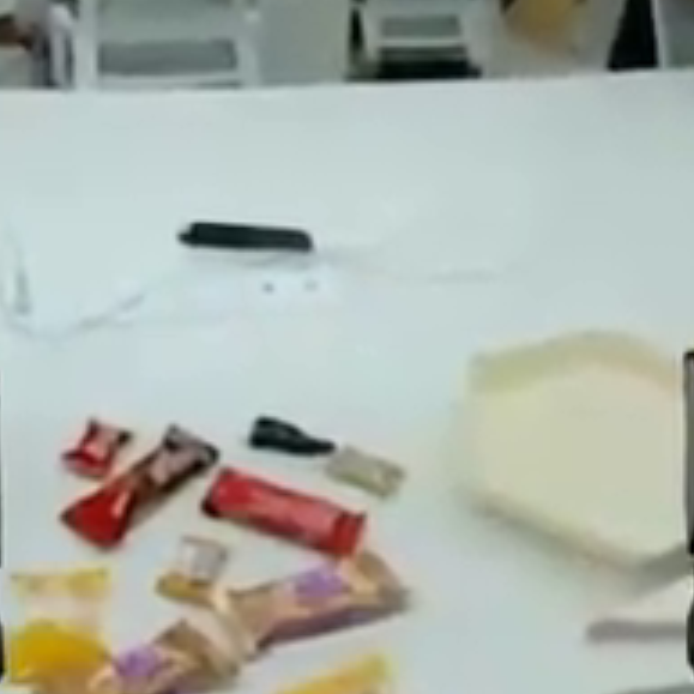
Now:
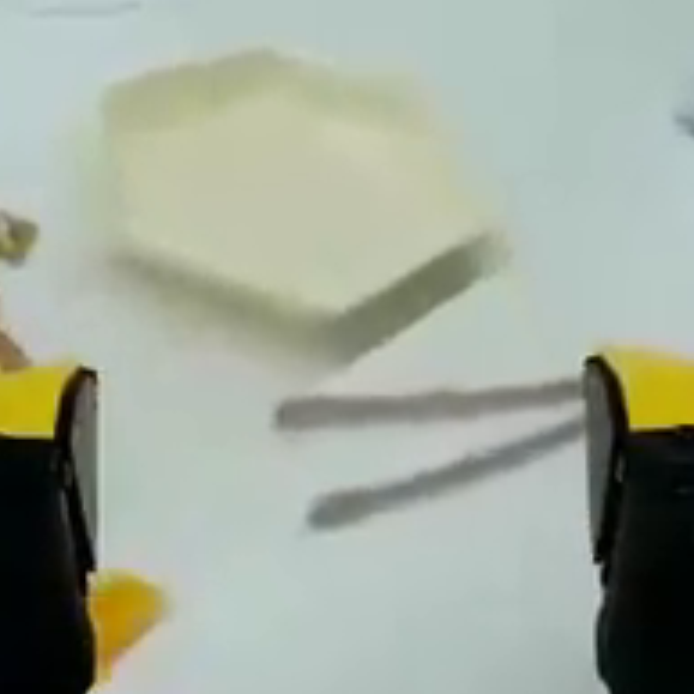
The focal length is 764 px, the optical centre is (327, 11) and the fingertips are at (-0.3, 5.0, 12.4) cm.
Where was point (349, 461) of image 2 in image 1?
[637, 668]
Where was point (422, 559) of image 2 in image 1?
out of view
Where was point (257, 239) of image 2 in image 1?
[585, 491]
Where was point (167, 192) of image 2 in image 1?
[512, 446]
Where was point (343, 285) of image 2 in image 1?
[647, 532]
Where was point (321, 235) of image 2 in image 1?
[634, 489]
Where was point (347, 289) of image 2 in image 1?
[650, 536]
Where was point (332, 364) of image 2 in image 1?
[632, 595]
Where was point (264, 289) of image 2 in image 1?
[583, 530]
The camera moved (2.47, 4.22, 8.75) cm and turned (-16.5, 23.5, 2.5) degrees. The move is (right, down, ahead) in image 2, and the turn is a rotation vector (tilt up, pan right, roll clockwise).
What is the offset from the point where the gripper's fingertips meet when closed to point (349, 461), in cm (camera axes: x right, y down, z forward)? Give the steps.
In image 1: (637, 668)
Lens distortion: too large to triangulate
Estimated depth ≈ 25.1 cm
Right of the camera ≈ 0.8 cm
Down from the camera ≈ 16.9 cm
From the fingertips = (right, down, depth) - fingertips = (0.8, 16.9, 25.1) - (-0.3, 5.0, 12.4) = (1.1, 11.9, 12.7) cm
Between the fingers? no
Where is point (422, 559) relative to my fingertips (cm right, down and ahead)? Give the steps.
In image 1: out of view, so can't triangulate
Estimated depth ≈ 21.4 cm
Right of the camera ≈ 3.3 cm
Down from the camera ≈ 19.0 cm
From the fingertips = (right, down, depth) - fingertips = (3.3, 19.0, 21.4) - (-0.3, 5.0, 12.4) = (3.6, 14.0, 9.0) cm
Between the fingers? no
